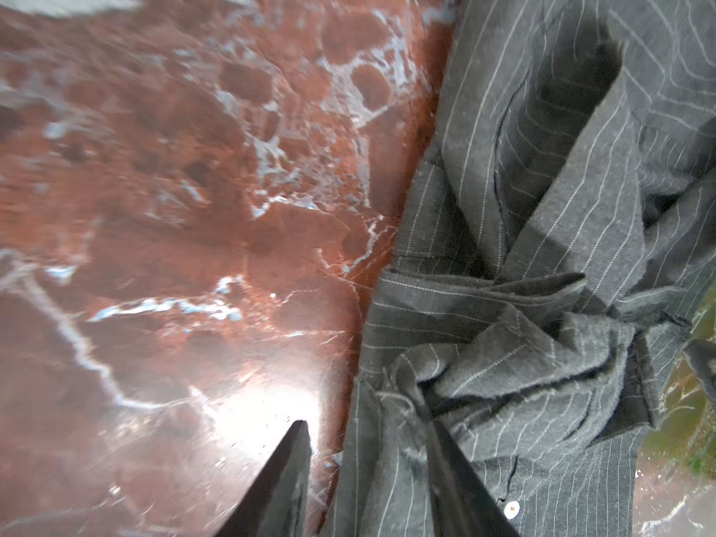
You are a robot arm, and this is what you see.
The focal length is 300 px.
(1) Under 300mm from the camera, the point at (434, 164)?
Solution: yes
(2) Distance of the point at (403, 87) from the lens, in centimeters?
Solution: roughly 14.6cm
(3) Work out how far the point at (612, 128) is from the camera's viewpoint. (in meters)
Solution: roughly 0.135m
